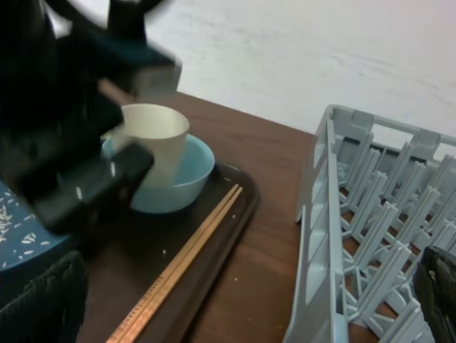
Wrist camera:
Fingertips to the white cup seen at 156,126, what's the distance?
A. 5 inches
B. 21 inches
C. 11 inches
Answer: C
How far does the TCP still need to travel forward to reach the level of the light-blue bowl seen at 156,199?
A. 5 inches
B. 8 inches
Answer: B
lateral delta fingertips to the light-blue bowl
A. 4 inches right
B. 4 inches left
Answer: B
